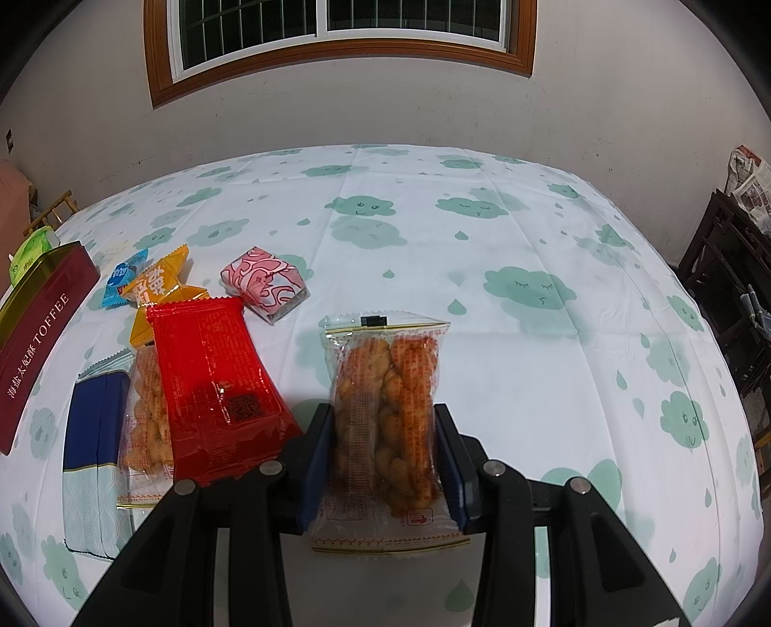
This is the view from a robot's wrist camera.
The breadth of the pink wrapped sweet is about 0.03 meters.
